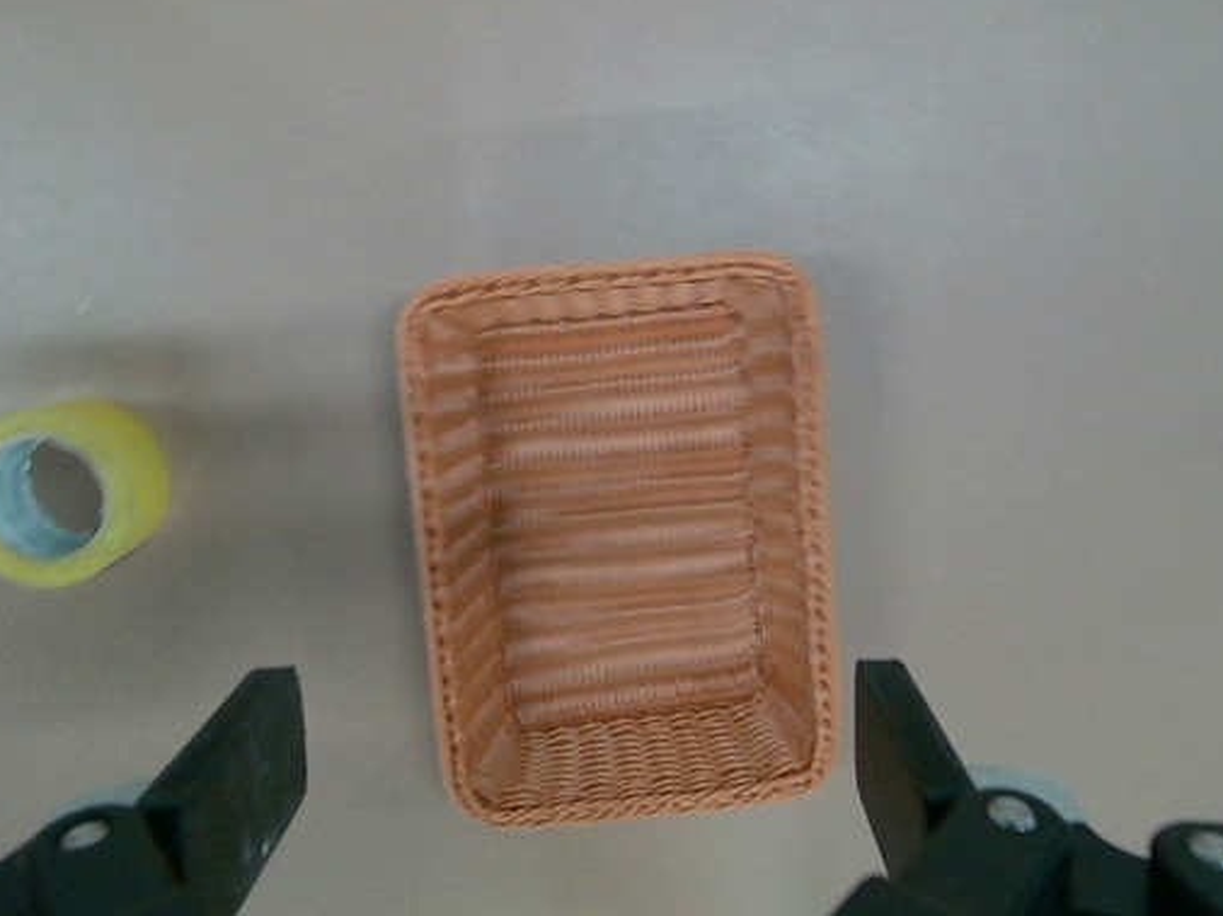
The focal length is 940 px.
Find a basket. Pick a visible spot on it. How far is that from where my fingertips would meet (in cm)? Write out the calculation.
Where the fingertips would meet: pixel (581, 679), depth ≈ 16.4 cm
Basket: pixel (613, 420), depth ≈ 60.7 cm
Ahead = object depth - fingertip depth = 60.7 - 16.4 = 44.3 cm
Right of the fingertips ≈ -0.8 cm
Down from the fingertips ≈ -0.7 cm
Straight-line distance = √(ahead² + right² + down²) = √(44.3² + (-0.8)² + (-0.7)²) = 44.3 cm
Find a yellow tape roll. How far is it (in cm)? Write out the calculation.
Position in the image: (15, 539)
Opposite edges: (34, 411), (89, 576)
Size in the image = √((89 - 34)² + (576 - 411)²) = 174 px
Real size ≈ 10.6 cm
Depth = focal length · real size / size in the image = 940 · 10.6 / 174 = 57.3 cm
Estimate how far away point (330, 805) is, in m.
0.63
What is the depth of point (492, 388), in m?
0.60
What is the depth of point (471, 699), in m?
0.58
